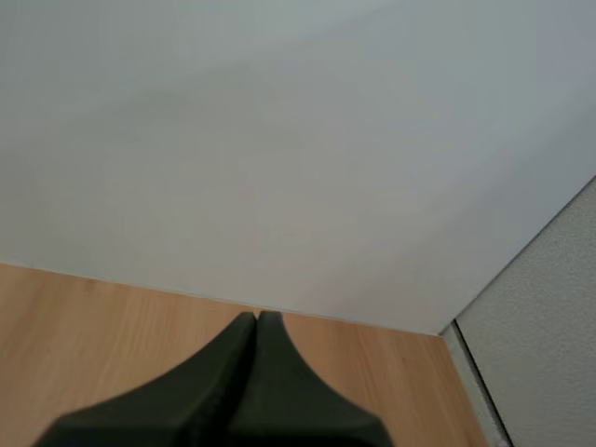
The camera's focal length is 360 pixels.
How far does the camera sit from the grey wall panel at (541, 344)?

44.4 centimeters, roughly.

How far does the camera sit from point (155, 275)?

47.2 centimeters, roughly.

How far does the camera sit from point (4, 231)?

40.7 centimeters, roughly.

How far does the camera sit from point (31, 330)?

39.8 centimeters, roughly.

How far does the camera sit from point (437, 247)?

47.3 centimeters, roughly.

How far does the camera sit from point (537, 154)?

38.5 centimeters, roughly.

